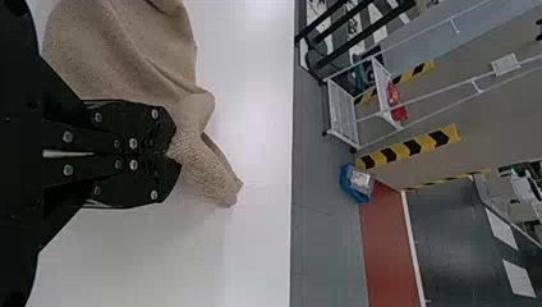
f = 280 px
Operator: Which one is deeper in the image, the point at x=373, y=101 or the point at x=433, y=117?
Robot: the point at x=373, y=101
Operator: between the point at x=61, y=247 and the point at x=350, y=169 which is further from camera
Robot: the point at x=350, y=169
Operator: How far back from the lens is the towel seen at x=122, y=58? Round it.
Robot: 0.4m
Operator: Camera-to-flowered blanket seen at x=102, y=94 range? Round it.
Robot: I don't see a flowered blanket.
